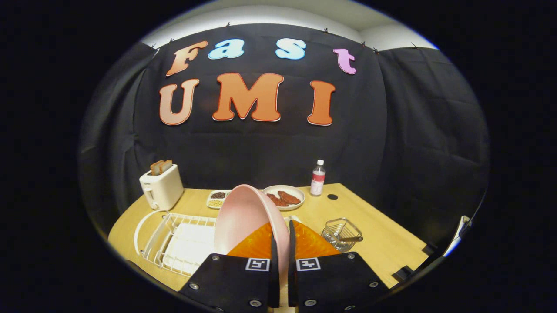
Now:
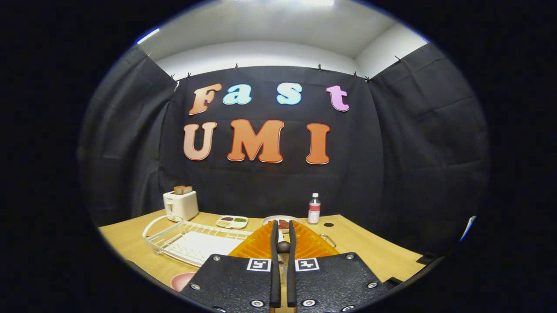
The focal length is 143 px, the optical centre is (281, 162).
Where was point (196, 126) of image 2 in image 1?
[175, 86]
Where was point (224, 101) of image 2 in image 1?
[210, 56]
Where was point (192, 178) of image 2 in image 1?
[171, 147]
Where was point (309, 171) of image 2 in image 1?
[310, 133]
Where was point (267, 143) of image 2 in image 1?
[262, 99]
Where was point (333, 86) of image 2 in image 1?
[340, 48]
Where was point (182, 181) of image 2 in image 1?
[161, 152]
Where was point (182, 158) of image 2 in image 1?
[159, 125]
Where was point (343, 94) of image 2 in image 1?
[351, 58]
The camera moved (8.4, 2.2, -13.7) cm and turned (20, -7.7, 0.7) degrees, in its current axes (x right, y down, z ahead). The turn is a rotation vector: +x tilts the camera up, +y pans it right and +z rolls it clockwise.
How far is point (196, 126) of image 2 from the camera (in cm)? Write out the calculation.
Same point in image 1: (175, 86)
Lens distortion: too large to triangulate
Depth ≈ 86.4 cm
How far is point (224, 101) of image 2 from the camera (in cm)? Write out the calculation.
Same point in image 1: (210, 56)
Lens distortion: too large to triangulate
Depth ≈ 89.5 cm
